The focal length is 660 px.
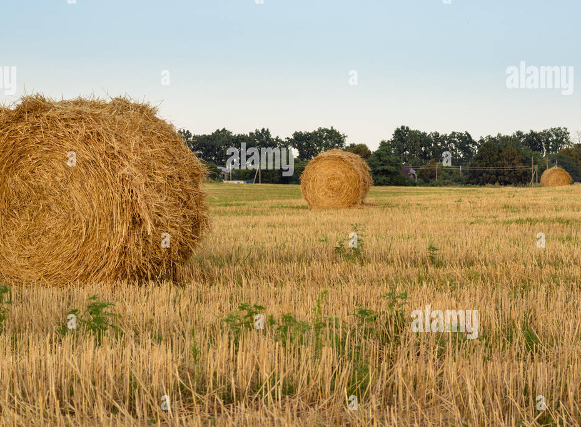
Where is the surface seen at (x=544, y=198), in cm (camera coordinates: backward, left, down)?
(-2856, -1079, -65)

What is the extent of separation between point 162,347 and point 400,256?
6.62 metres

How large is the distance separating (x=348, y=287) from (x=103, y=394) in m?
3.88

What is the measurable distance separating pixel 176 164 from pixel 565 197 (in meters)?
23.6

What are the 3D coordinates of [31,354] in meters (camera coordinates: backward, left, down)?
(-4.55, 1.80, 0.98)

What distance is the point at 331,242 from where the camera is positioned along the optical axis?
12783 mm

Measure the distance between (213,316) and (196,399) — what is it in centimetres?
192

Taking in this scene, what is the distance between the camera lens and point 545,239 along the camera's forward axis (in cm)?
1319

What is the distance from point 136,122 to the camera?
8.59 m

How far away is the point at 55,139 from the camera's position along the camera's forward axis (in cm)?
868

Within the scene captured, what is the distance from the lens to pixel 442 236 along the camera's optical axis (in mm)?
13749

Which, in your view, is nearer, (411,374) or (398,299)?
(411,374)

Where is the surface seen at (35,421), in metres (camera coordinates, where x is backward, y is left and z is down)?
(-3.57, 1.39, 1.13)

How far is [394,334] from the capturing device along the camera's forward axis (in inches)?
224

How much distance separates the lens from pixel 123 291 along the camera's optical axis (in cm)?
767

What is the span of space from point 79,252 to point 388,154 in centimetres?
7003

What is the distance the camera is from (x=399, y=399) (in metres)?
4.15

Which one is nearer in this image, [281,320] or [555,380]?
[555,380]

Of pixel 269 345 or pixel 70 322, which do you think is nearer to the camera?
pixel 269 345

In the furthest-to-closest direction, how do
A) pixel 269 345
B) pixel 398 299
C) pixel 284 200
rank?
1. pixel 284 200
2. pixel 398 299
3. pixel 269 345

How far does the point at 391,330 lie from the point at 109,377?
249cm

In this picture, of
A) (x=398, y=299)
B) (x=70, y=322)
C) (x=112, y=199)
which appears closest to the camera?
(x=70, y=322)

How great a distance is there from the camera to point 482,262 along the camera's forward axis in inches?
396
